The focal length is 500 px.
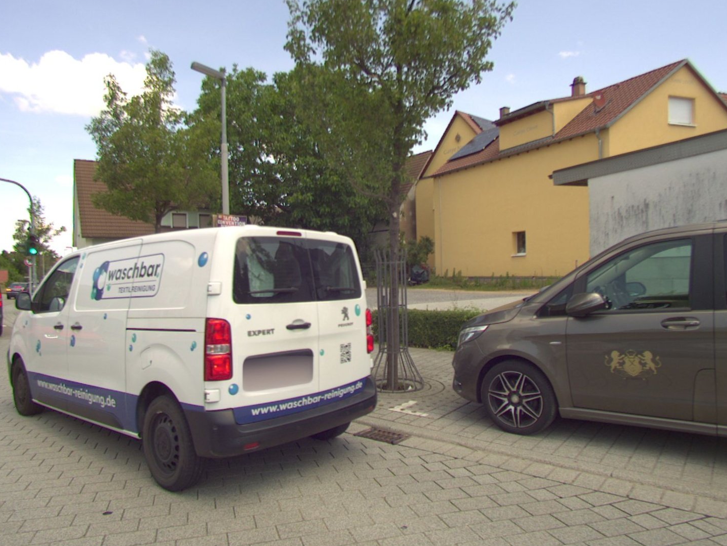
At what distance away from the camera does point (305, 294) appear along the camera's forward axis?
2.92 metres

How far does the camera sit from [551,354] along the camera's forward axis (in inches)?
182

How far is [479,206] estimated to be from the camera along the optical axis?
2829cm

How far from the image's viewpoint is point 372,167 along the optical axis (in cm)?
711

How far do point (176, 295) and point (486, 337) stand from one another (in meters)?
3.02

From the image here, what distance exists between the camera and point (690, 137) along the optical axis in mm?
8011

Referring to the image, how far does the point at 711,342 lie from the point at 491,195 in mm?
24594

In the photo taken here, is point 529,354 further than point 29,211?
No

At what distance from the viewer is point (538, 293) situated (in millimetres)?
4863

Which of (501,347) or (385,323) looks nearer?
(385,323)

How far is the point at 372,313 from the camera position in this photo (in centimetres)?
334

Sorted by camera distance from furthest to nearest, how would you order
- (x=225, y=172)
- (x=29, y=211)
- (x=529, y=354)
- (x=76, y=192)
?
(x=76, y=192) → (x=29, y=211) → (x=225, y=172) → (x=529, y=354)

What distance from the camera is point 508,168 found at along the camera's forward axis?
26.7m

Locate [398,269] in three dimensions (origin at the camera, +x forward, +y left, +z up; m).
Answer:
(3.73, -0.25, 0.03)

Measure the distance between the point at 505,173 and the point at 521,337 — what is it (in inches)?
923

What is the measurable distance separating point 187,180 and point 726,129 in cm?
966

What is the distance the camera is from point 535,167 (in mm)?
25196

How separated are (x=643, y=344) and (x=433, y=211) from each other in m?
35.4

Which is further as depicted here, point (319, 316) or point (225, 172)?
point (225, 172)

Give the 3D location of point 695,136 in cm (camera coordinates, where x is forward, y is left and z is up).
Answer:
(802, -501, 200)

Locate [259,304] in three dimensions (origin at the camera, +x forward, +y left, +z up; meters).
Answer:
(2.95, 0.62, -0.18)

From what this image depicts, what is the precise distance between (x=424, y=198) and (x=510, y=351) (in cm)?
3569

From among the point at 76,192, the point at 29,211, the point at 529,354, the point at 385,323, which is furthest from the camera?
the point at 76,192
